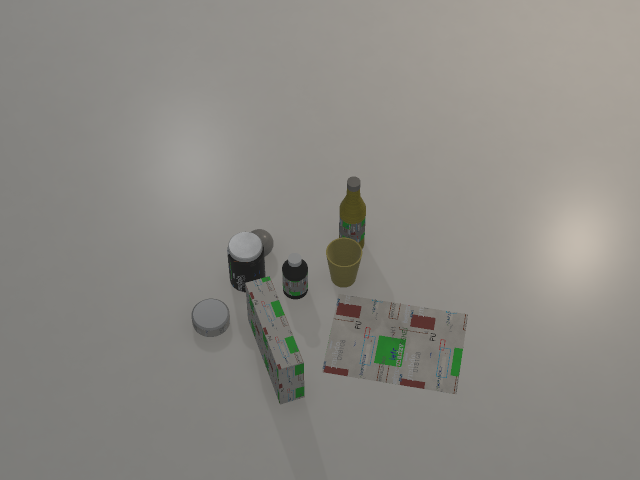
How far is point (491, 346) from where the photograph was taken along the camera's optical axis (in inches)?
114.48

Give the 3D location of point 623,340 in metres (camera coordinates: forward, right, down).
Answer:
(2.918, 0.676, 0.224)

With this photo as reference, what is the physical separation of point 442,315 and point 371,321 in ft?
0.53

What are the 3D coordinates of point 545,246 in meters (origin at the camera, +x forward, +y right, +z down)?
(3.071, 0.529, 0.015)

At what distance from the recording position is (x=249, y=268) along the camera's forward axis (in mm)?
2909

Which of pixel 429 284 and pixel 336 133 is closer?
pixel 429 284

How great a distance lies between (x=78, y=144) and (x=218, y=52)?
46.0 cm

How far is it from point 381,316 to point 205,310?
396mm

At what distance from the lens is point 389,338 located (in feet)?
9.58

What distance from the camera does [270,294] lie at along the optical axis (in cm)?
281.1

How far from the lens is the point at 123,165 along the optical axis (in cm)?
321.3

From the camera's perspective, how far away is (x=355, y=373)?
2.87 meters

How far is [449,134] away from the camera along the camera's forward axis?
10.745 ft

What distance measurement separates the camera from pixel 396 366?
287.6 centimetres

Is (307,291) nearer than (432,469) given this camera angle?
No

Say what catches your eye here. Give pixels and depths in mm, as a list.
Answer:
- cup [343, 261]: 3015 mm

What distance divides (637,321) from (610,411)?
247 millimetres
